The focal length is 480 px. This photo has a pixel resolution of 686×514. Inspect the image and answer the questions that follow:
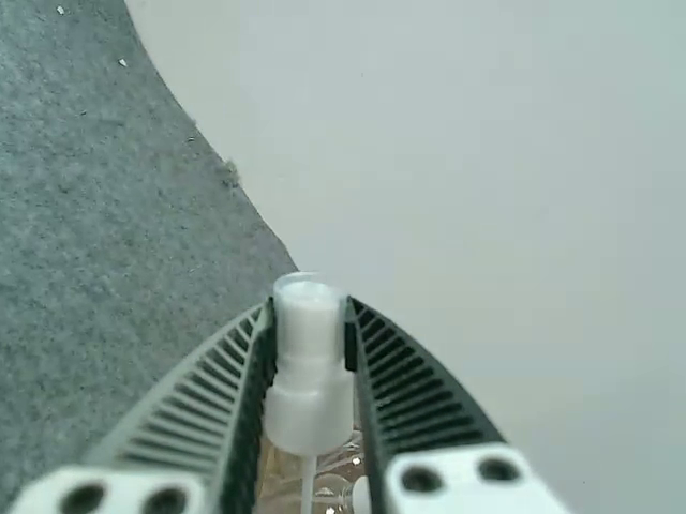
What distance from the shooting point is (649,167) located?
1.421 ft

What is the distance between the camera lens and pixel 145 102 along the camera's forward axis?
17.39 inches

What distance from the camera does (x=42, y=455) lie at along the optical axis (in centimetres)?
23.6

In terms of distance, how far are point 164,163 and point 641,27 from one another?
0.43m

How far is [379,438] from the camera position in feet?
0.28

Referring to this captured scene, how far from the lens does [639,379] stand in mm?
473

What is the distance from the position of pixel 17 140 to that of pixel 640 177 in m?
0.49

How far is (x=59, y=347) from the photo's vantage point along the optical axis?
269 mm

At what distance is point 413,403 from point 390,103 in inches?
17.86

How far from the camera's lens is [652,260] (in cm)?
44.6

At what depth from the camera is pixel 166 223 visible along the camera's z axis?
1.251 feet

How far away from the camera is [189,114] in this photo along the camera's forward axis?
490 mm

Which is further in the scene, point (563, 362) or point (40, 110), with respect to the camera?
point (563, 362)

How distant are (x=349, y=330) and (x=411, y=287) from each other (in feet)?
1.36

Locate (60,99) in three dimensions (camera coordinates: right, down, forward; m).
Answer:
(-0.211, -0.121, 0.364)

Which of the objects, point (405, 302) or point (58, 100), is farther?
point (405, 302)

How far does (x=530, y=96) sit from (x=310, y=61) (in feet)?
0.75

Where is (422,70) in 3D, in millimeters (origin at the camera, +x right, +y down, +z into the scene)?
(81, -190, 484)

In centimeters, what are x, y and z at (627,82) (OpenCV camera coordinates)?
(25.0, -15.5, 42.4)

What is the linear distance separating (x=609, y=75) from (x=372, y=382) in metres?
0.44
